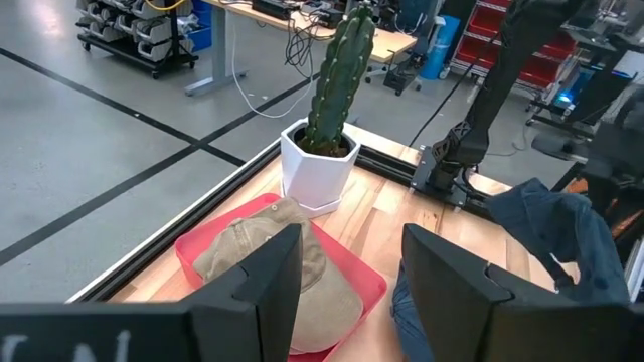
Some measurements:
distance from fingertips to the tan cap near (x=327, y=304) ... 34.2 cm
